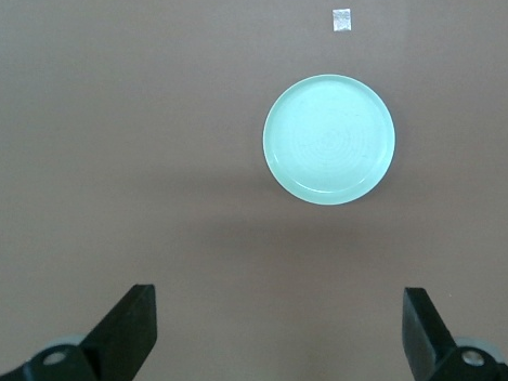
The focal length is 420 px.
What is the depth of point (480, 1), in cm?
58.1
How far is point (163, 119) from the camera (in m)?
0.601
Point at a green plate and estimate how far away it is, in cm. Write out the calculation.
Position in the image: (329, 139)
Edges: (263, 140), (395, 140)
Size in the image = 395 - 263 = 132 px
Actual size ~ 18.6 cm
Depth = focal length * actual size / size in the image = 420 * 18.6 / 132 = 59.2 cm
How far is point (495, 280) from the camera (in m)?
0.633
